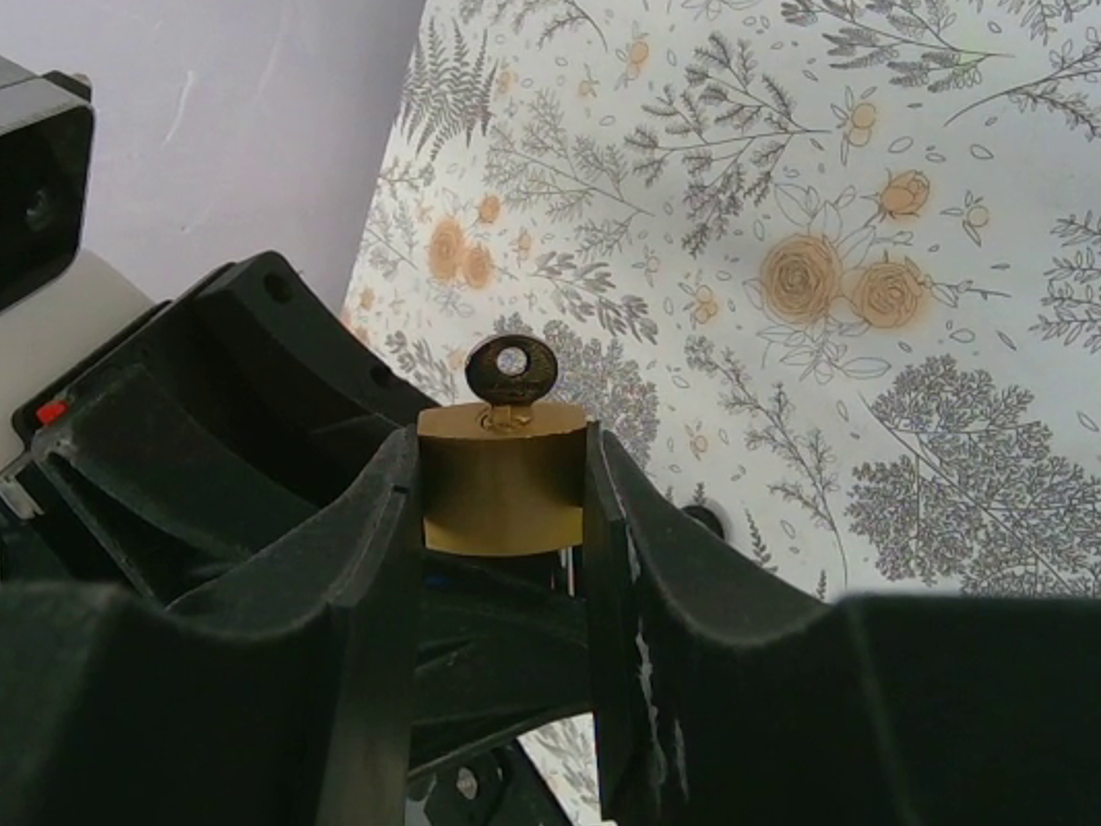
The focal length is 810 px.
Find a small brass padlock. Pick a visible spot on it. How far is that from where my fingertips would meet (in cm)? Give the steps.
Where the fingertips would meet: pixel (509, 448), depth ≈ 14.9 cm
Small brass padlock: pixel (509, 428), depth ≈ 13.7 cm
Ahead = object depth − fingertip depth = 13.7 − 14.9 = -1.2 cm
Right of the fingertips ≈ 0.0 cm
Down from the fingertips ≈ -0.5 cm
Distance = √(ahead² + right² + down²) = √((-1.2)² + 0.0² + (-0.5)²) = 1.3 cm
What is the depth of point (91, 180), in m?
0.58
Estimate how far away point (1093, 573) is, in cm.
26.5
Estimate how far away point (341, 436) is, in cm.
18.4
